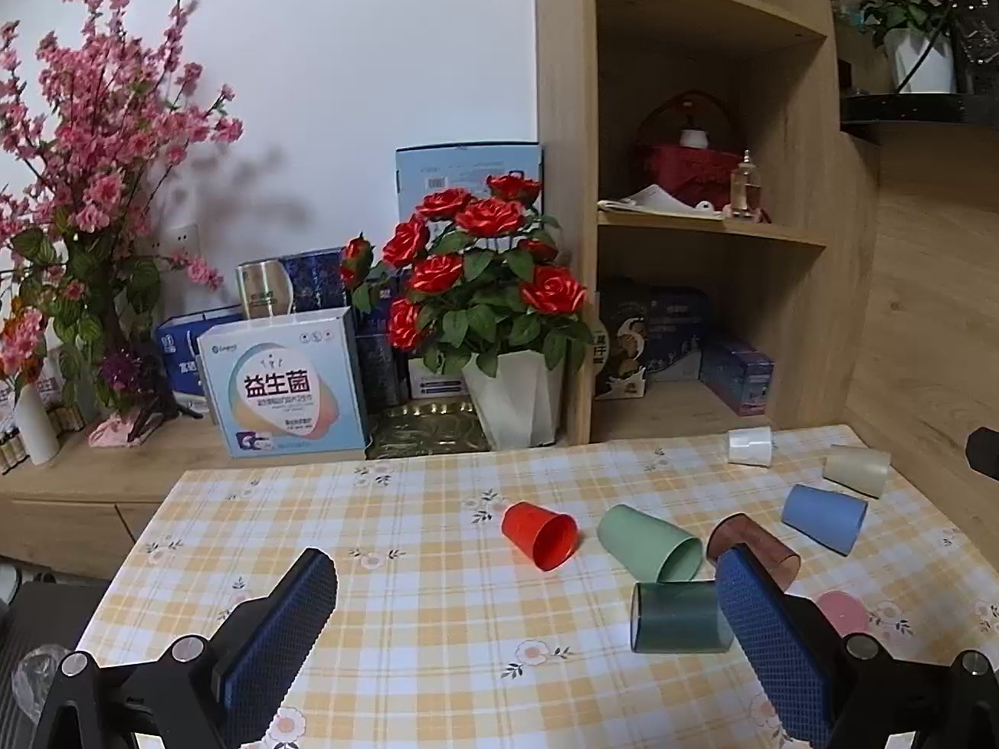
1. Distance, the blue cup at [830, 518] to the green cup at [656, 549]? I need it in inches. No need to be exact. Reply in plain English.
That's roughly 10 inches.
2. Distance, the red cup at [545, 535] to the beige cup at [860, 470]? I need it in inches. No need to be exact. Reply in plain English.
That's roughly 19 inches.
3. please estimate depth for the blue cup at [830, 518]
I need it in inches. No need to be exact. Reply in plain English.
I'd say 19 inches.
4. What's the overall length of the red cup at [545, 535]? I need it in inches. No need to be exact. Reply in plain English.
It's 3 inches long.
